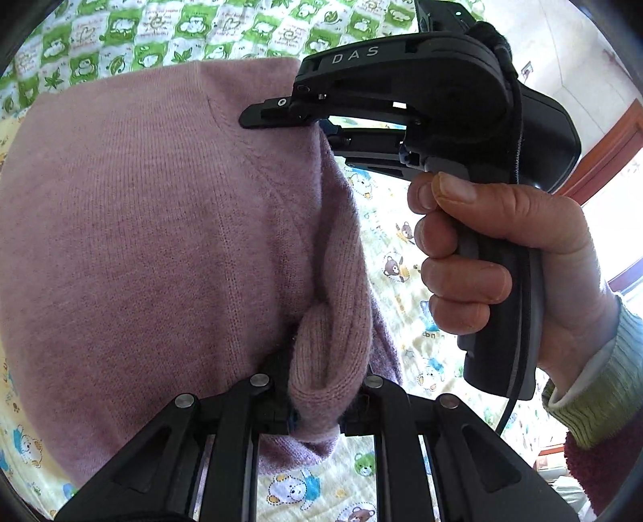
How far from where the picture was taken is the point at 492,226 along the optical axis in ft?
0.233

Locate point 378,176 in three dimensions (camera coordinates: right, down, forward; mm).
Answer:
(61, -91, 226)

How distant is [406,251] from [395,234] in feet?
0.063

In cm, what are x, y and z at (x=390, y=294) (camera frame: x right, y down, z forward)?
(6.0, 2.0, 19.6)

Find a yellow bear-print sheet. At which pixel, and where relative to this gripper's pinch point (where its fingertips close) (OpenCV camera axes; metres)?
(401, 257), offset (0.078, -0.046, 0.087)

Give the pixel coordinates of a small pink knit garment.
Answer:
[153, 225]

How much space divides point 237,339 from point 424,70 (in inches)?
4.84

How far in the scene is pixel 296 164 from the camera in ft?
0.380

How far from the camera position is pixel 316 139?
0.123 m

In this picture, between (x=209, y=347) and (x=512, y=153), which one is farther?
(x=209, y=347)

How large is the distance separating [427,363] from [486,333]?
12.0 centimetres

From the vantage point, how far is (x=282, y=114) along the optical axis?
114 mm

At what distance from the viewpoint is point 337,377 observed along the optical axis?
7.0cm

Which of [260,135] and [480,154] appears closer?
[480,154]

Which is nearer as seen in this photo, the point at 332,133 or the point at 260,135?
the point at 260,135

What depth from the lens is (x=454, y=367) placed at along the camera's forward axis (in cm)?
19.5

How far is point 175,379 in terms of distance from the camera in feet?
0.261

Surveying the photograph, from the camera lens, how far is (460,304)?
0.083m

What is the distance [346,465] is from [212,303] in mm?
134
